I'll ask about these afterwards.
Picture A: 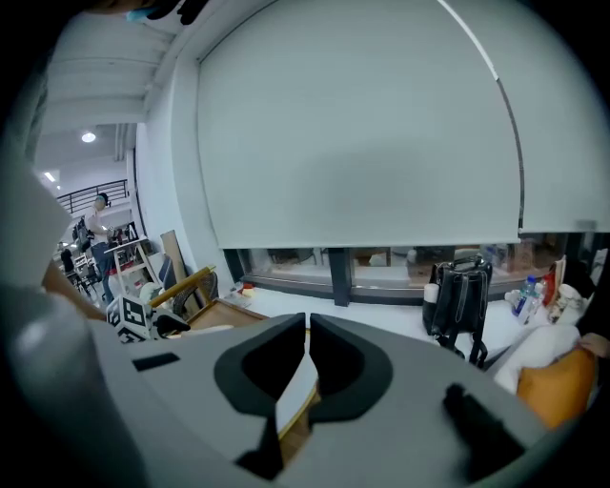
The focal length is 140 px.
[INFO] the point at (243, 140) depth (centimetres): 64.1
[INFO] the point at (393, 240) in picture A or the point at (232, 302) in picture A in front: point at (393, 240) in picture A
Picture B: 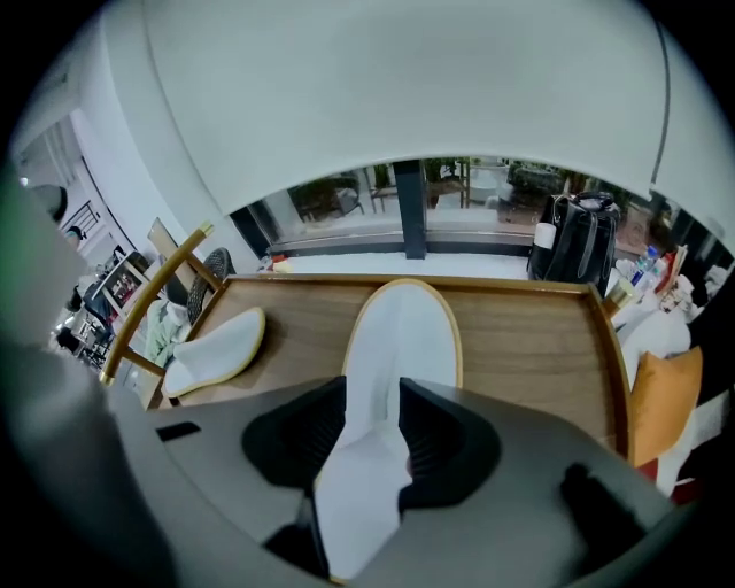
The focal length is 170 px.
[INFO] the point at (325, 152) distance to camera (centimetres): 40.9
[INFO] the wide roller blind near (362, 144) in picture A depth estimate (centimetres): 44.4
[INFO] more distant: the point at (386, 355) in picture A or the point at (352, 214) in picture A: point at (352, 214) in picture A
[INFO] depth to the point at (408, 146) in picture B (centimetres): 35.6
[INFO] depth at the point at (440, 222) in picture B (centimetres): 74.0
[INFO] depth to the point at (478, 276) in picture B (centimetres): 56.4
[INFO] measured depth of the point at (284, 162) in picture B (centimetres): 45.1
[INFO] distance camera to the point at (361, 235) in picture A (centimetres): 55.6
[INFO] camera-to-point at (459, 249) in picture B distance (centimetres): 64.1
